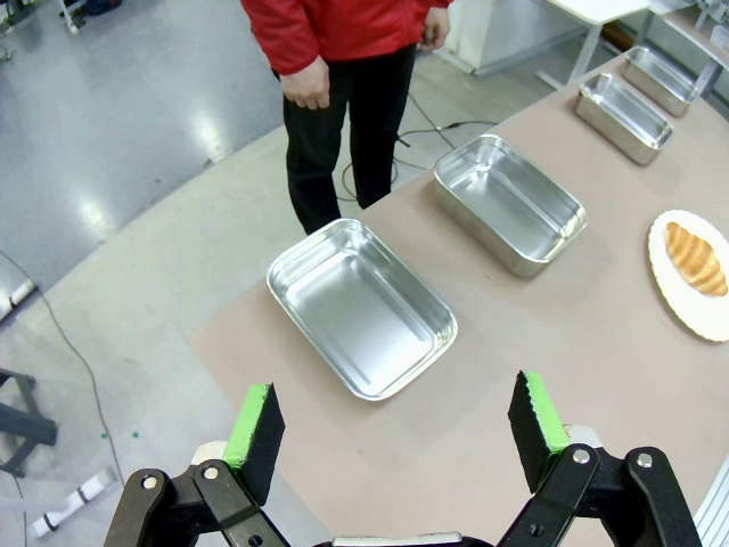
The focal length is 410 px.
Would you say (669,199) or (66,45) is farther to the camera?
(66,45)

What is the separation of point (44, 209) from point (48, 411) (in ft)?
3.486

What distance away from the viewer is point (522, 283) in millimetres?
481

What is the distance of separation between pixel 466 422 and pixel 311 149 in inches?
32.32

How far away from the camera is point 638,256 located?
1.650 ft

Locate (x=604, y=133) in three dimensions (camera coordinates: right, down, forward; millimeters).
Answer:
(416, -253, 605)

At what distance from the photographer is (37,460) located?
1105 mm

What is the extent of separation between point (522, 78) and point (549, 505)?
2459mm

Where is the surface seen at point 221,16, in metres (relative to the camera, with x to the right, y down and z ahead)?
(-1.020, -1.874, 2.409)

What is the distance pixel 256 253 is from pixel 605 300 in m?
1.291

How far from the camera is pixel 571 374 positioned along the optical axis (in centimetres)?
42.8

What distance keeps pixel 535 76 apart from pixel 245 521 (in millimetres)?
2549

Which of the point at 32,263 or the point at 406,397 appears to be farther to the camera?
the point at 32,263

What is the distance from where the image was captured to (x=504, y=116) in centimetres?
187.1

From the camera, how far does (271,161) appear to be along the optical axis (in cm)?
174.8

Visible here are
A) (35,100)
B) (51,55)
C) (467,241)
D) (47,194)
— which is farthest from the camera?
(51,55)

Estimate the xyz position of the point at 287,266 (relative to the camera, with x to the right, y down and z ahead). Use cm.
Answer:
(-8.2, -1.5, 43.5)

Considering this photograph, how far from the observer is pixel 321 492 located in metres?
0.372

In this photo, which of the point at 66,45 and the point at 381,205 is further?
the point at 66,45

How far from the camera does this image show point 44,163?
1794 millimetres

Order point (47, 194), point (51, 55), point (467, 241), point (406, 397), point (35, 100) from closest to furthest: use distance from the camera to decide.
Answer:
point (406, 397), point (467, 241), point (47, 194), point (35, 100), point (51, 55)

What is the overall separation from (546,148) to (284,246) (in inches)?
44.44

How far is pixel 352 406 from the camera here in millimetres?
414
